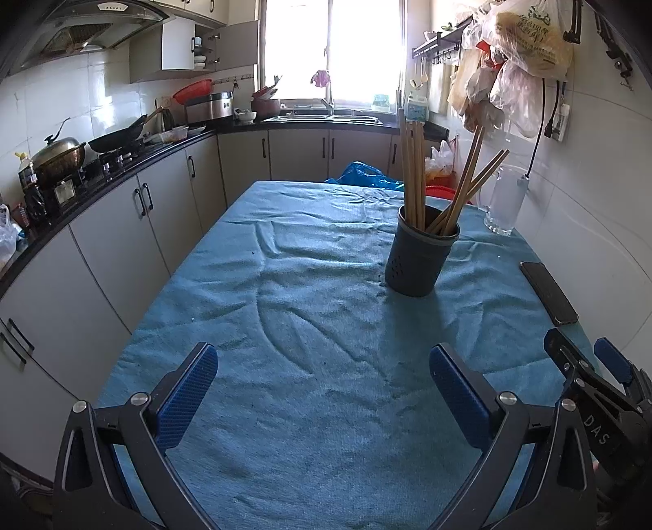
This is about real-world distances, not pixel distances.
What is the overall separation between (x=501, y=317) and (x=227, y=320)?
1.225 ft

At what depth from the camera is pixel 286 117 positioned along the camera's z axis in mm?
1542

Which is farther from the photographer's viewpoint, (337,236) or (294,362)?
(337,236)

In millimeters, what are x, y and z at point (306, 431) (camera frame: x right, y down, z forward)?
(-16, 141, 189)

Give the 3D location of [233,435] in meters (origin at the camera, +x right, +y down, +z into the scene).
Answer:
(-0.081, 0.146, 0.179)

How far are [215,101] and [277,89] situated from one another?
1.588ft

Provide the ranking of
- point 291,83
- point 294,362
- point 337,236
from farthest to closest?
point 291,83 > point 337,236 > point 294,362

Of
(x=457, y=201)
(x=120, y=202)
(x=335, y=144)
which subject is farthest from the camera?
(x=335, y=144)

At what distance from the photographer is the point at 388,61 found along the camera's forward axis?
1397 millimetres

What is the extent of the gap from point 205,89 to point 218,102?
1.455ft

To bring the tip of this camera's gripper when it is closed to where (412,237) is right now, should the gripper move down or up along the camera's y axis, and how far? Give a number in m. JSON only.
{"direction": "up", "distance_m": 0.075}

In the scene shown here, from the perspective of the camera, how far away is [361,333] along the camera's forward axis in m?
0.277

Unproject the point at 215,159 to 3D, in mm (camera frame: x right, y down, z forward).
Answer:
(-701, -727, 1394)

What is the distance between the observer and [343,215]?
494mm

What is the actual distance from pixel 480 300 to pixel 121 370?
487 mm

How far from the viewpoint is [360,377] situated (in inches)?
9.21

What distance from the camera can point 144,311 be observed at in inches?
36.15

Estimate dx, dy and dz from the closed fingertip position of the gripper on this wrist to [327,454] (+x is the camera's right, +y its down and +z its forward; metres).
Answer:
(0.003, 0.121, 0.042)

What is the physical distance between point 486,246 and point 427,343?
0.302 meters

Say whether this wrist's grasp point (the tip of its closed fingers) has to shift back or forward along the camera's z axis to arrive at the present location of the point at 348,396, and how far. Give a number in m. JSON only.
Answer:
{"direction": "forward", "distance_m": 0.088}

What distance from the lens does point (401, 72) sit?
140.3 centimetres

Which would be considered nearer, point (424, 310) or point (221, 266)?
point (424, 310)

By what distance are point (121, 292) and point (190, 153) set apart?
81.1cm

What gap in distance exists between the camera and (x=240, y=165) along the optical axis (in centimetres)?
147.5

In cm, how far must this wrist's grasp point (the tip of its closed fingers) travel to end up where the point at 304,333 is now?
14.9

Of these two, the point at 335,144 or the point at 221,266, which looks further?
the point at 335,144

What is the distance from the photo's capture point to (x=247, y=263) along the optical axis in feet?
1.194
